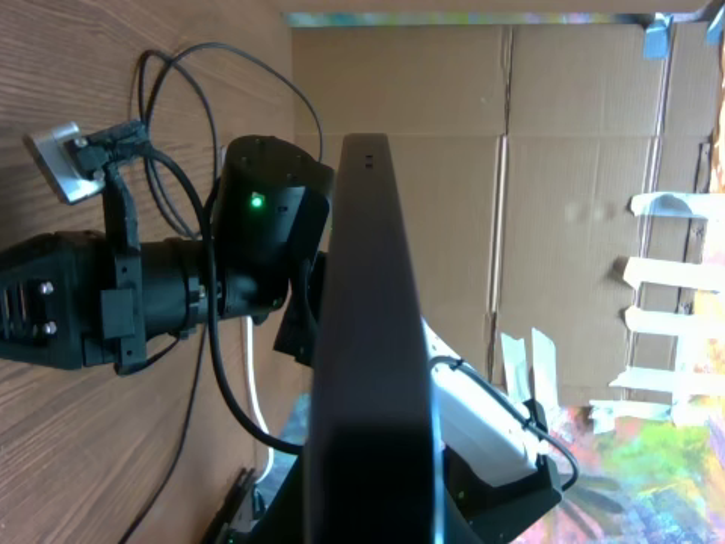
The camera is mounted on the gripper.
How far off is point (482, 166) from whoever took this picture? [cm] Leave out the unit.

103.2

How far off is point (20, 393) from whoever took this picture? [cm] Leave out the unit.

33.2

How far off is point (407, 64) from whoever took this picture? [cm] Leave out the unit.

101.0

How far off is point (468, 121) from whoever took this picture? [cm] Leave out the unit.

101.8

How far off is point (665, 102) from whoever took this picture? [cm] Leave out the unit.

96.4

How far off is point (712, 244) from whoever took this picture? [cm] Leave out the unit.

101.5

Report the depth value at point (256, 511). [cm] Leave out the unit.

6.1

